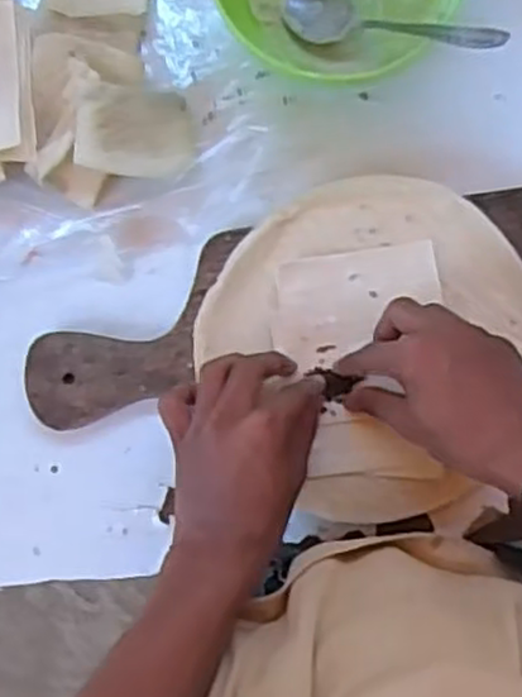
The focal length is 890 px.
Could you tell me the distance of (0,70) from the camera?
21.81 inches

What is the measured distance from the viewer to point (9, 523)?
23.05 inches

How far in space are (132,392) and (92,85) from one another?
0.195m

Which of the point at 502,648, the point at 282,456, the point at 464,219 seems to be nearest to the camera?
the point at 502,648

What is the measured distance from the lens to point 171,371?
0.571 m

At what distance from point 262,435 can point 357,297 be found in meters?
0.127

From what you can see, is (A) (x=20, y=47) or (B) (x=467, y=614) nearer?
(B) (x=467, y=614)

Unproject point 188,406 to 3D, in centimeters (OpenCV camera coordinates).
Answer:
(-4.3, 3.4, 52.4)

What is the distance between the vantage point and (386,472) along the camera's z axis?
1.802 feet

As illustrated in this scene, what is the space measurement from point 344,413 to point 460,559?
0.114m

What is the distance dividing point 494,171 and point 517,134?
30 mm

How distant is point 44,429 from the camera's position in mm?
588

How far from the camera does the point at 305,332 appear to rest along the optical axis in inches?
22.14

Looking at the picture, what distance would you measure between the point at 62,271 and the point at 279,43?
0.665 feet

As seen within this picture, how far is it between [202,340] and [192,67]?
18.3 centimetres

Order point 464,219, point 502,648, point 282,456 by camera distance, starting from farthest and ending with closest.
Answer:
1. point 464,219
2. point 282,456
3. point 502,648

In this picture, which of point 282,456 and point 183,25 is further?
point 183,25

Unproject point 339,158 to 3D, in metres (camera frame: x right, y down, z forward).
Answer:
(0.051, -0.124, 0.591)

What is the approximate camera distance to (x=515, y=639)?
38.5cm

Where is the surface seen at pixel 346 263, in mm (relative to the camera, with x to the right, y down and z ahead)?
(54, -53, 563)

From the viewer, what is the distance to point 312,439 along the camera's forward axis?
1.789 feet

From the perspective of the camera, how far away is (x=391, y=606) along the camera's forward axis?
41.8 cm

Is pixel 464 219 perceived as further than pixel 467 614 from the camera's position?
Yes
